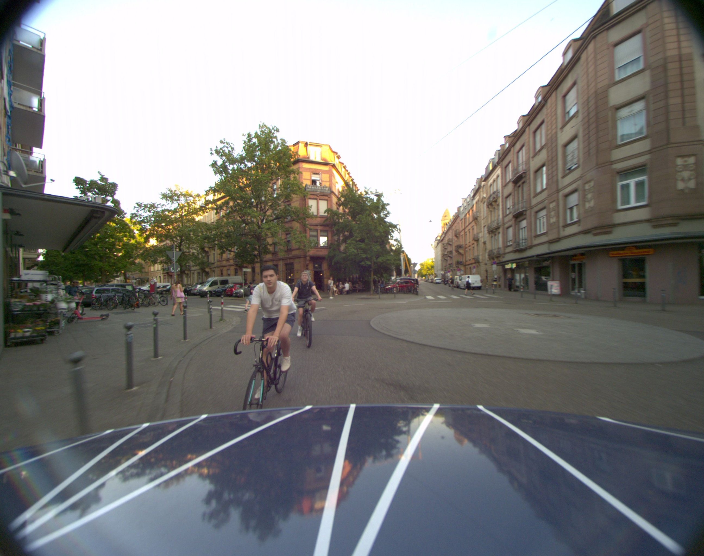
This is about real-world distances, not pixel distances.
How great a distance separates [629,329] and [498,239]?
27.3m

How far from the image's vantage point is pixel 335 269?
30.8 meters

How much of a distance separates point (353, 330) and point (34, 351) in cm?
779

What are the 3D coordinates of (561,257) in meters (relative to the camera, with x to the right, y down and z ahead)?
(15.09, -1.68, 17.98)

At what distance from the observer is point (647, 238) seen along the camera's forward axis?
12.7 meters

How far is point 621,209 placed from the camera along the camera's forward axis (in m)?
13.6

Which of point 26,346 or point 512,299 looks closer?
point 26,346

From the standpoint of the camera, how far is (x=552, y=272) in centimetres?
1869

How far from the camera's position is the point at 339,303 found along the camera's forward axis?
17531 mm

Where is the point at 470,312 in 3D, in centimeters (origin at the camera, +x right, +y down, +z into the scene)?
(527, 140, 1108)

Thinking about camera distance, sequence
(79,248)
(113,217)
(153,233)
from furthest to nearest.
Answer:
(153,233), (79,248), (113,217)

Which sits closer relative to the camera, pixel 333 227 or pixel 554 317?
pixel 554 317

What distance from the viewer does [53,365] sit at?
16.0 feet

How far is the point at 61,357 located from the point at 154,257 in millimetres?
42826

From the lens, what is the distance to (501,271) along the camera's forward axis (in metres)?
31.2

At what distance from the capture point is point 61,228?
8293mm

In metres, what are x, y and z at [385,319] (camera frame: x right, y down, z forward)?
(1.22, 1.48, 9.51)

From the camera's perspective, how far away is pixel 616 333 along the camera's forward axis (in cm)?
643

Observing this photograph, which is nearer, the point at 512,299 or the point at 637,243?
the point at 637,243

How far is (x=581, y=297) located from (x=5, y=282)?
24.1 m

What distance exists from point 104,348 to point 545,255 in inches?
922

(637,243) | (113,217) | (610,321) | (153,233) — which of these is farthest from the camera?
(153,233)

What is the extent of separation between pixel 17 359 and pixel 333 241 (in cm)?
2631
